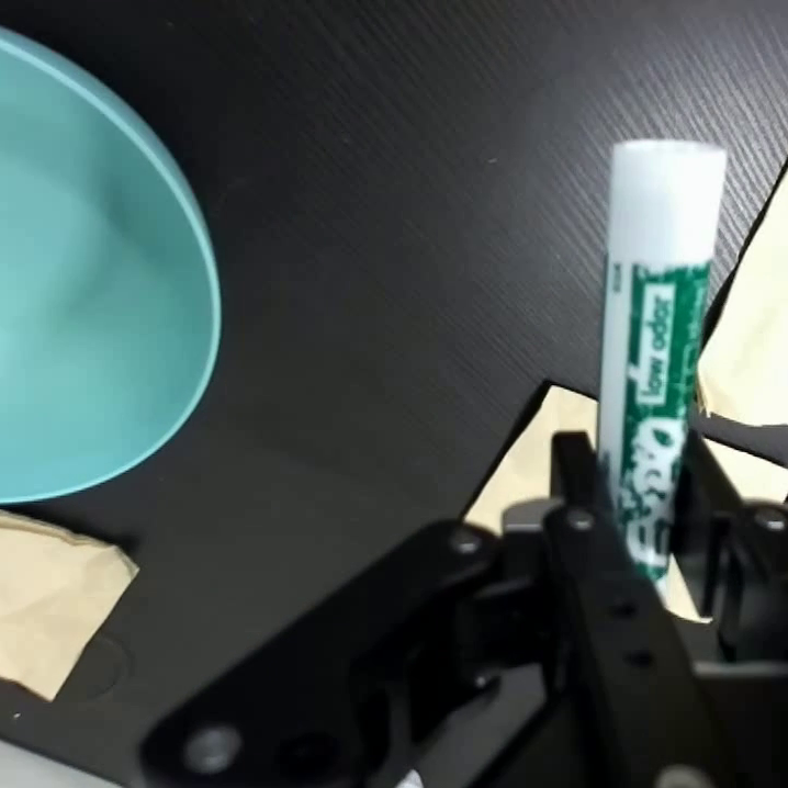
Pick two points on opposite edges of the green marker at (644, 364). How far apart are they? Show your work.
True size ≈ 1.7 cm
Edge pixels: (600, 358), (695, 372)
Apparent size = √((695 - 600)² + (372 - 358)²) = 96 px
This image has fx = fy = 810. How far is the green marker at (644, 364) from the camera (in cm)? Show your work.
Depth = focal length × true size / apparent size = 810 × 1.7 / 96 = 14.3 cm
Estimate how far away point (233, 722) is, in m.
0.085
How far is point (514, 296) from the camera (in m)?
0.364
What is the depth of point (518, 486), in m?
0.428
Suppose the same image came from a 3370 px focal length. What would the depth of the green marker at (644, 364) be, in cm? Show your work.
Depth = focal length × true size / apparent size = 3370 × 1.7 / 96 = 59.7 cm
